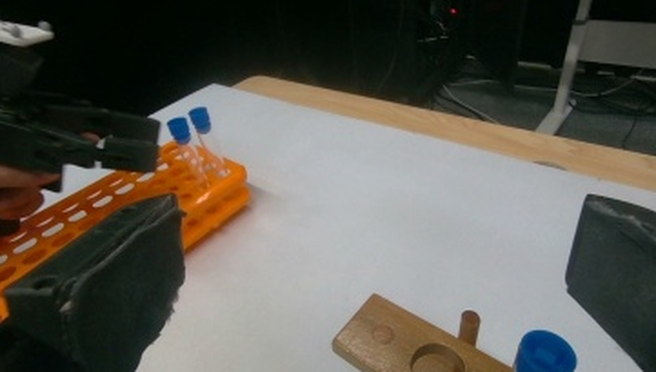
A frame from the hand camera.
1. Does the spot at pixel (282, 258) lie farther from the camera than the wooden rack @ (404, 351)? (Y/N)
Y
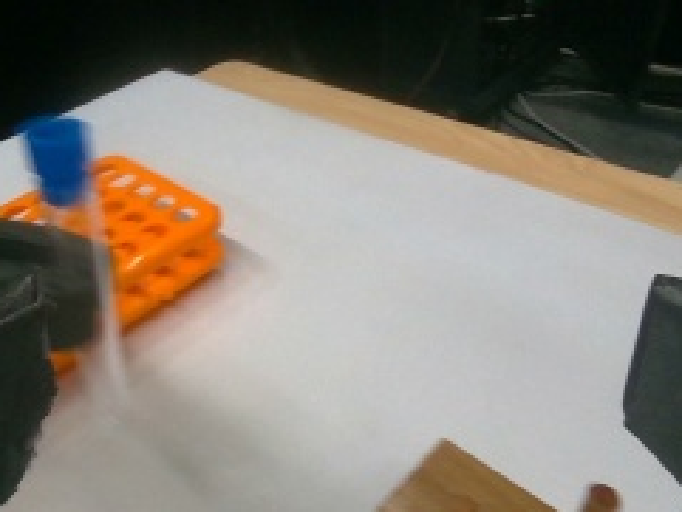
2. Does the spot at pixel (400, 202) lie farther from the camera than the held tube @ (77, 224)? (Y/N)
Y
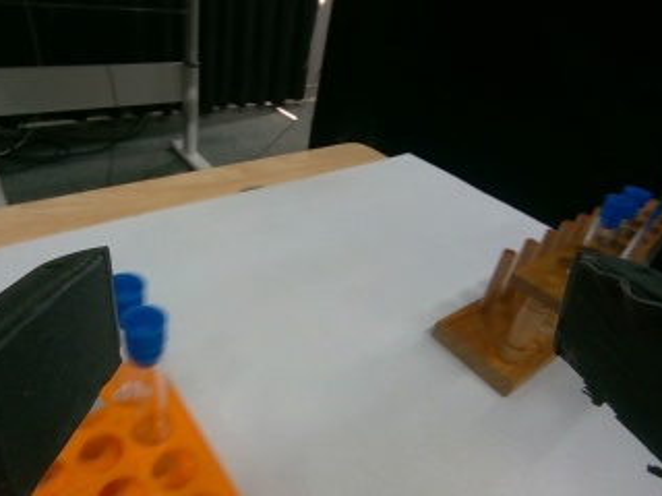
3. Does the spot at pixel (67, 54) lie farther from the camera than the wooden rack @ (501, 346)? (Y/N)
Y
